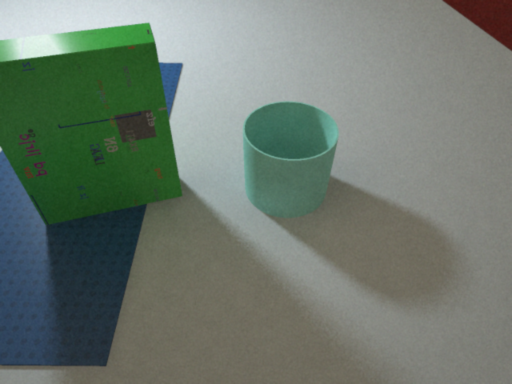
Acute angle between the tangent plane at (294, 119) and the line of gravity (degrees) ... 1°
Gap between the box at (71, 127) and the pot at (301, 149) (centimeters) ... 7.9 centimeters
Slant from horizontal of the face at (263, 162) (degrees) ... 89°
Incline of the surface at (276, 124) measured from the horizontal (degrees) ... 89°
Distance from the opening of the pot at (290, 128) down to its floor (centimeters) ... 9.4 centimeters
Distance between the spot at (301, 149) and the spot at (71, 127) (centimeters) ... 28.5 centimeters
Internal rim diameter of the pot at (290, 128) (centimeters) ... 10.6 centimeters
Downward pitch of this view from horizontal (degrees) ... 46°
